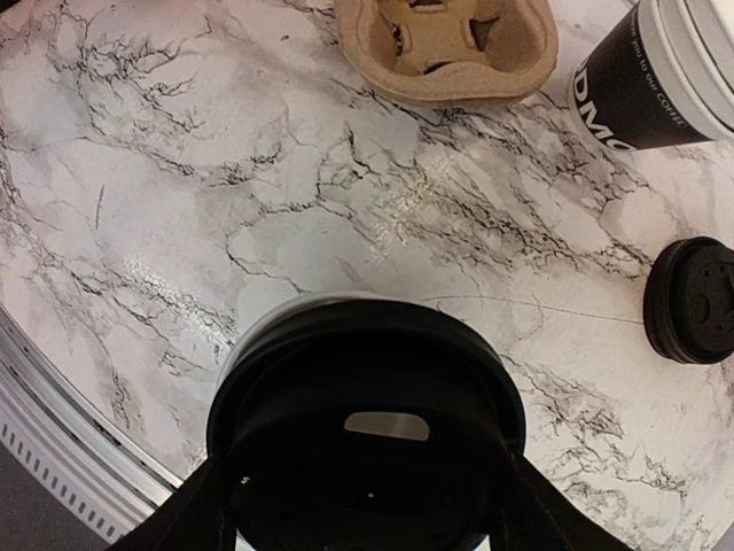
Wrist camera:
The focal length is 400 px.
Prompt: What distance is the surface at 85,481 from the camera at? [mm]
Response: 234 mm

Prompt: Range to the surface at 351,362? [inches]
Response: 3.0 in

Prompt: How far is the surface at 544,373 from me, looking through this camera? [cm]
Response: 22.7 cm

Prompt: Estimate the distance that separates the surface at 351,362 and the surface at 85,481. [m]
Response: 0.307 m

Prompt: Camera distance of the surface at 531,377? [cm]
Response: 22.7 cm

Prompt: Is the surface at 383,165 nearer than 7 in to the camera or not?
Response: no

